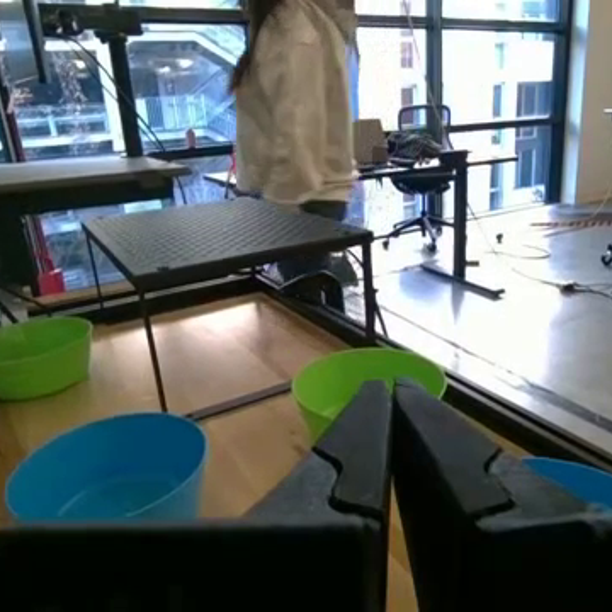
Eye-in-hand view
The lateral offset of the blue bowl located at (x=118, y=470) from the gripper fingertips is 172 mm left.
The approach depth from the fingertips to the blue bowl located at (x=118, y=470) is about 233 mm.
In the gripper frame, the vertical correction needed to align with the blue bowl located at (x=118, y=470) is 192 mm down.
